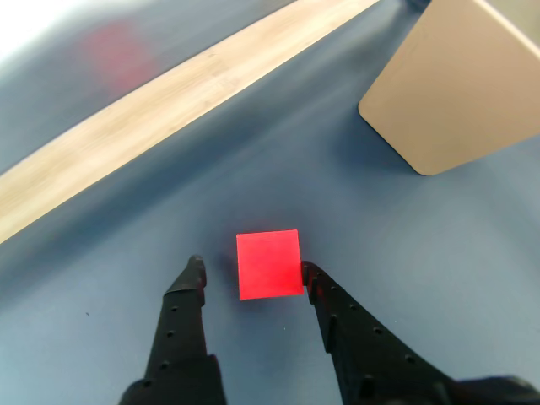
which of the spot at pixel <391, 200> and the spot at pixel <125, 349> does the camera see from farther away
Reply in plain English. Given the spot at pixel <391, 200> and the spot at pixel <125, 349>, the farther one from the lens is the spot at pixel <391, 200>.
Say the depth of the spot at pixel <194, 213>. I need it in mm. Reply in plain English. Relative to the camera, the spot at pixel <194, 213> sits at a depth of 184 mm.
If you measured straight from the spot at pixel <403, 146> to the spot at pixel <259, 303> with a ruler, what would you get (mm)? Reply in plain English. Between the spot at pixel <403, 146> and the spot at pixel <259, 303>, the distance is 142 mm.
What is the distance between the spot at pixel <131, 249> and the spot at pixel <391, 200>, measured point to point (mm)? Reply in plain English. The spot at pixel <391, 200> lies at a distance from the spot at pixel <131, 249> of about 171 mm.
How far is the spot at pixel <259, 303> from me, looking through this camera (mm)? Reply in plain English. The z-distance from the camera to the spot at pixel <259, 303> is 175 mm.
